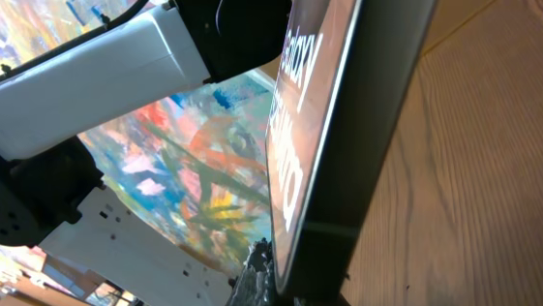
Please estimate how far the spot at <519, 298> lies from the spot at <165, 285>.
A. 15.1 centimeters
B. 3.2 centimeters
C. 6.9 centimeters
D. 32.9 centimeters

D

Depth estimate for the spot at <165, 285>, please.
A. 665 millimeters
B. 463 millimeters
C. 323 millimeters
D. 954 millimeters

C

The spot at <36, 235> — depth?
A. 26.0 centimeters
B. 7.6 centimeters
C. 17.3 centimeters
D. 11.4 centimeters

A

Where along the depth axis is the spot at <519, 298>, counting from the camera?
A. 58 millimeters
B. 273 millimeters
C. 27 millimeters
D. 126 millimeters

B

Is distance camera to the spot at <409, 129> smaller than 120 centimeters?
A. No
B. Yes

B

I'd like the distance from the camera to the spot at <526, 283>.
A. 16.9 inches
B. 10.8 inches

B

